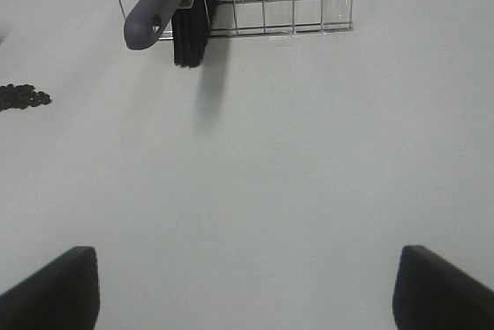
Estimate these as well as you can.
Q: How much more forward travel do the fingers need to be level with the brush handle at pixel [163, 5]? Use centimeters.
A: About 34.2 cm.
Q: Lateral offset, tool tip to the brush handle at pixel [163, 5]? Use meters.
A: 0.071 m to the left.
